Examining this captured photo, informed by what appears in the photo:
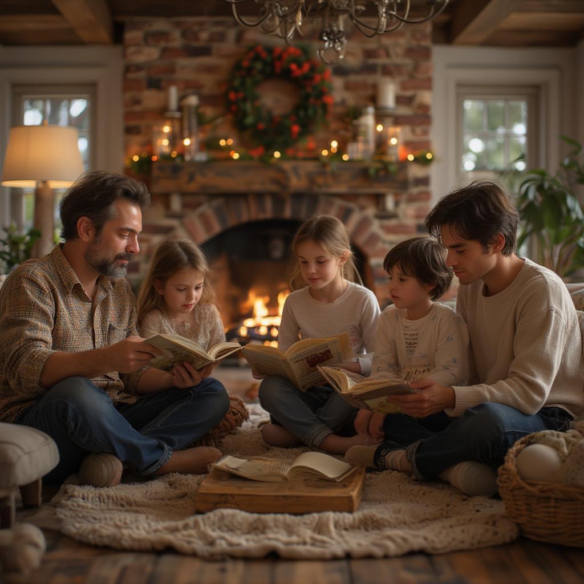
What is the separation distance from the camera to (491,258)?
6.44ft

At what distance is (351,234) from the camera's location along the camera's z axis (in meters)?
4.43

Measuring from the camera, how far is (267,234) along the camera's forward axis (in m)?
4.69

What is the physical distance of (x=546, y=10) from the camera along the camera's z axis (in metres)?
4.15

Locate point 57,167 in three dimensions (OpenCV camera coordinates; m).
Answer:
(-1.19, -0.63, 3.64)

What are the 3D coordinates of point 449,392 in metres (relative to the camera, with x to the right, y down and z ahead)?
(0.40, 0.26, 1.84)

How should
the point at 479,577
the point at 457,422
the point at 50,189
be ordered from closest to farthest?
the point at 479,577 < the point at 457,422 < the point at 50,189

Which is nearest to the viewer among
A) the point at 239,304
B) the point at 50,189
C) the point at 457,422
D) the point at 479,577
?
the point at 479,577

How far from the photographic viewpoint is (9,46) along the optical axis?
462 cm

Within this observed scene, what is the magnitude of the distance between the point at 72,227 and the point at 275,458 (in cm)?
92

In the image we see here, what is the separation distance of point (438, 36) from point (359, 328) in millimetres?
2797

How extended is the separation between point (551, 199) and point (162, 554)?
10.7 feet

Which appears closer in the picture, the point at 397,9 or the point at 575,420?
the point at 575,420

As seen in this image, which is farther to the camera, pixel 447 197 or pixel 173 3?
pixel 173 3

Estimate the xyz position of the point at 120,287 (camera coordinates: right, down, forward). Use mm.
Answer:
(-533, -13, 2219)

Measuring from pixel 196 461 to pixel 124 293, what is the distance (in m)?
0.56

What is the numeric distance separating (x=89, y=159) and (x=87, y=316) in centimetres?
290

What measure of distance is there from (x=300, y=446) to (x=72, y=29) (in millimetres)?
3238

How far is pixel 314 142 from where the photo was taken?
14.5 feet

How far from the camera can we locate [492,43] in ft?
15.2

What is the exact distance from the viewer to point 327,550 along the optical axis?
1502mm

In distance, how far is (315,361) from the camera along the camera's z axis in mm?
2205
